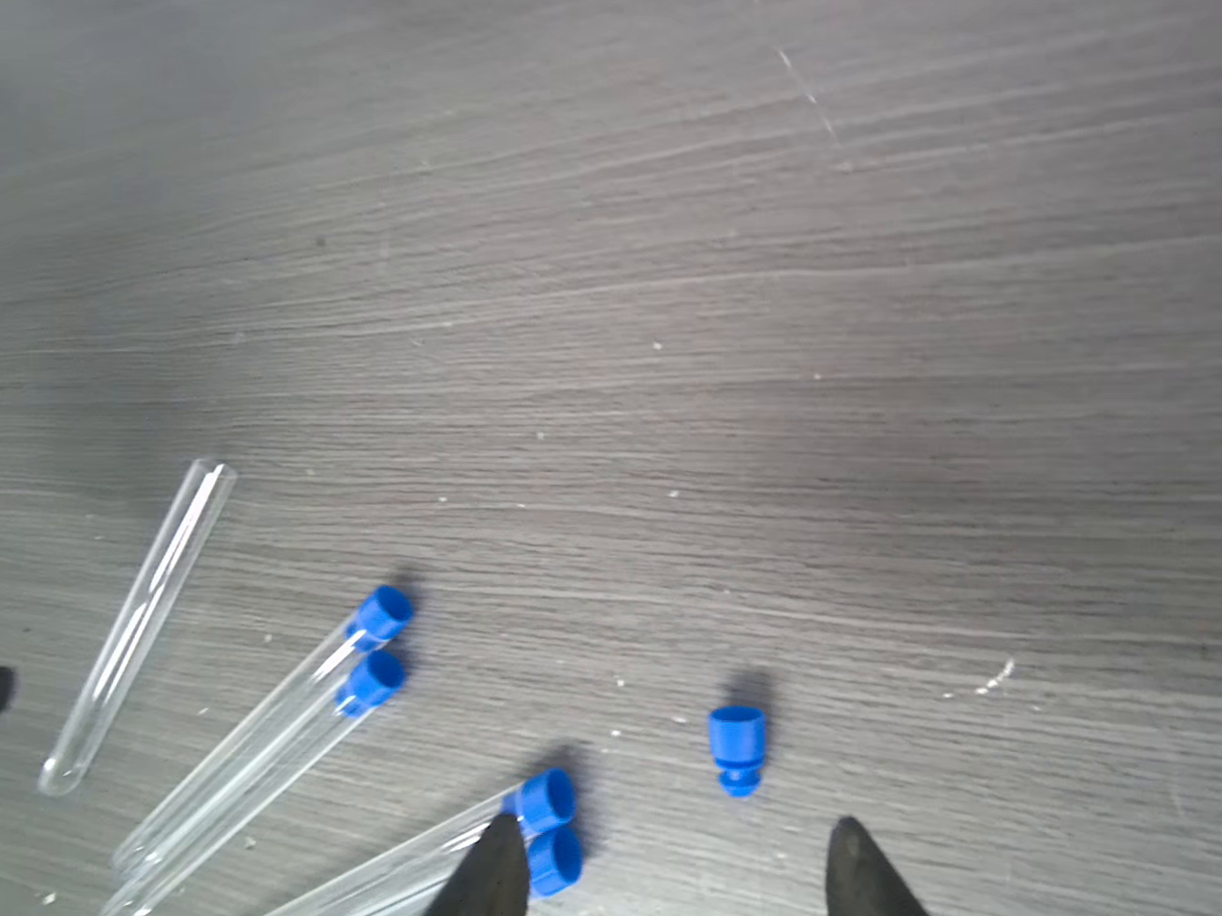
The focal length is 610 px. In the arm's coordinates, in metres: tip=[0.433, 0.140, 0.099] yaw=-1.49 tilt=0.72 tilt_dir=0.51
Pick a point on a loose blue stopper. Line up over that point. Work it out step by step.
Loose blue stopper: at (739, 747)
Where the gripper would land: (805, 739)
Error right in the picture ≈ -0.016 m
Error up in the picture ≈ -0.001 m
Picture right, in the arm's axes = (cos(yaw), sin(yaw)) = (cos(-1.49), sin(-1.49)) = (0.081, -0.997)
Picture up, in the arm's axes = (-sin(yaw), cos(yaw)) = (0.997, 0.081)
Move = error right × picture right + error up × picture up = -0.016 × (0.081, -0.997) + (-0.001) × (0.997, 0.081) = (-0.002, 0.016) m
Goal = tip + move = (0.433, 0.140) + (-0.002, 0.016) = (0.431, 0.156) m
Length of the move = √((-0.002)² + 0.016²) = 0.016 m
Lined up before the move (within 0.02 m)? 0.016 < 0.02, so yes
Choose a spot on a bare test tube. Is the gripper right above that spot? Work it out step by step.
Bare test tube: at (135, 625)
Where the gripper would land: (805, 739)
Error right in the picture ≈ -0.304 m
Error up in the picture ≈ 0.028 m
Picture right, in the arm's axes = (cos(yaw), sin(yaw)) = (cos(-1.49), sin(-1.49)) = (0.081, -0.997)
Picture up, in the arm's axes = (-sin(yaw), cos(yaw)) = (0.997, 0.081)
Move = error right × picture right + error up × picture up = -0.304 × (0.081, -0.997) + 0.028 × (0.997, 0.081) = (0.003, 0.305) m
Goal = tip + move = (0.433, 0.140) + (0.003, 0.305) = (0.436, 0.445) m
Length of the move = √(0.003² + 0.305²) = 0.305 m
Lined up (within 0.02 m)? 0.305 ≥ 0.02, so no
